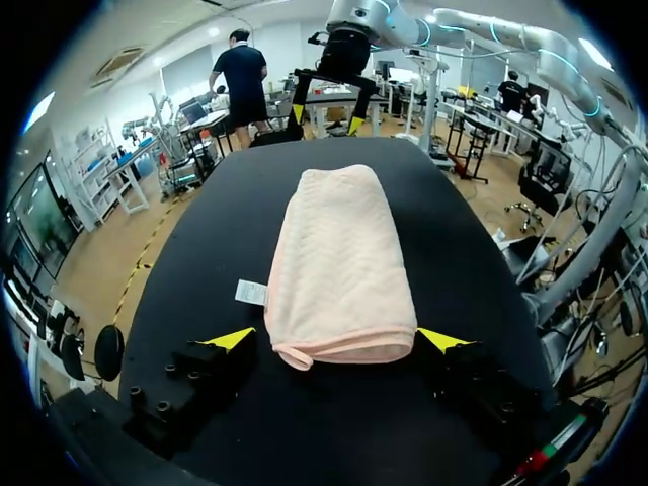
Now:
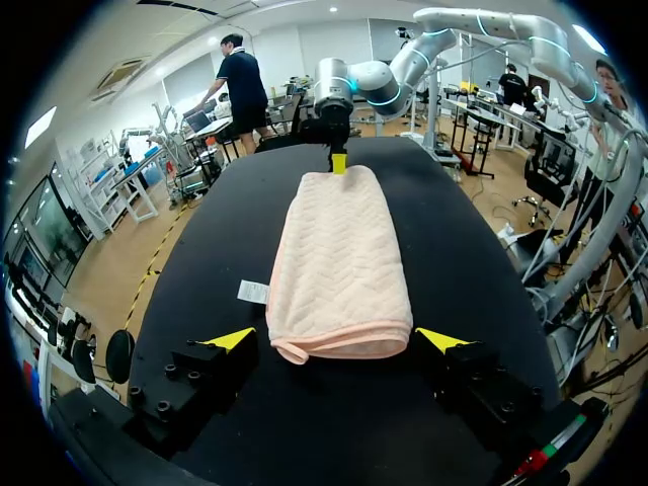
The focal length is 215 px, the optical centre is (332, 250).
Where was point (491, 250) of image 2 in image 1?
[489, 255]
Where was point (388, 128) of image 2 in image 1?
[384, 128]
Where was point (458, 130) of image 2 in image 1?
[453, 133]
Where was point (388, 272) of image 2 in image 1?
[392, 276]
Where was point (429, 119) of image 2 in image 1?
[426, 122]
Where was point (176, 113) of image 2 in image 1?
[172, 104]
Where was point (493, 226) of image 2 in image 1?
[489, 230]
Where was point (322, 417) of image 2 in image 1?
[325, 421]
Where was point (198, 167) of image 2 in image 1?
[192, 160]
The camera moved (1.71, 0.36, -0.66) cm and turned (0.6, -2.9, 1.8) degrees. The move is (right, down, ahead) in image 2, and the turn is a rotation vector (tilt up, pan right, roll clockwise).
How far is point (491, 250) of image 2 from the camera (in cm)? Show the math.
In image 1: (489, 255)
Lens distortion: too large to triangulate
Depth by eye ≈ 29.3 cm
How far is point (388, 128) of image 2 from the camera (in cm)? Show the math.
In image 1: (384, 128)
Lens distortion: too large to triangulate
Depth by eye ≈ 274.3 cm
